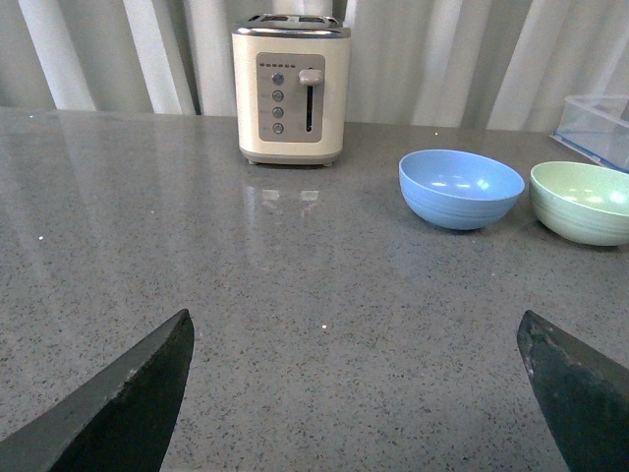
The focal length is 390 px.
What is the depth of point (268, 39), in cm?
46.5
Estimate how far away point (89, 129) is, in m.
0.69
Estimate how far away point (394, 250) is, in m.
0.40
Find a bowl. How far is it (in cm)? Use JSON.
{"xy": [466, 177], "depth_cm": 48.3}
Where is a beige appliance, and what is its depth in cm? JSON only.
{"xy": [291, 58], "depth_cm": 47.5}
